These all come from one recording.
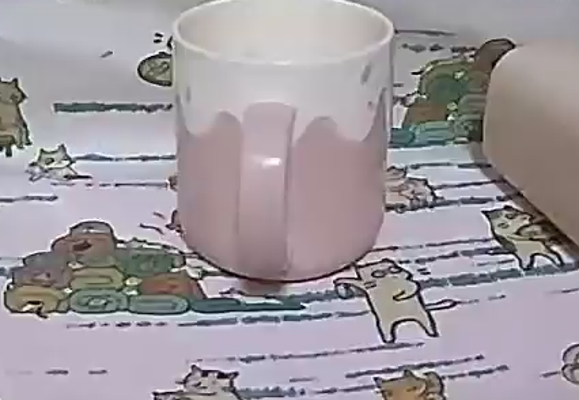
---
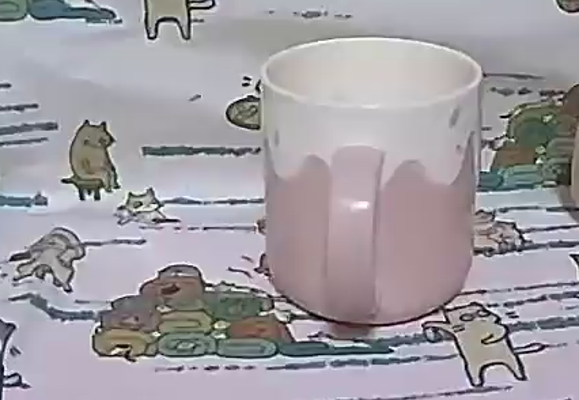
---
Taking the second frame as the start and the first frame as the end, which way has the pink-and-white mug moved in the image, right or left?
left
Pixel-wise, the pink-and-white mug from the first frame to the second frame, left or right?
right
